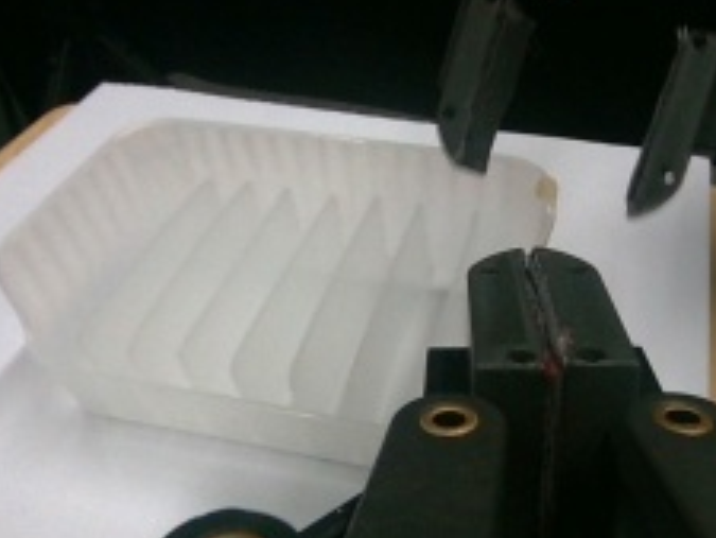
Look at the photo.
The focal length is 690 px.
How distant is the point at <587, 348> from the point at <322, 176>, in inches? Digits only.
12.5
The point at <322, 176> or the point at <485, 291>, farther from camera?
point at <322, 176>
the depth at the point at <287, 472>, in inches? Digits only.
13.0
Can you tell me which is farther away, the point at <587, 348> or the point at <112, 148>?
point at <112, 148>
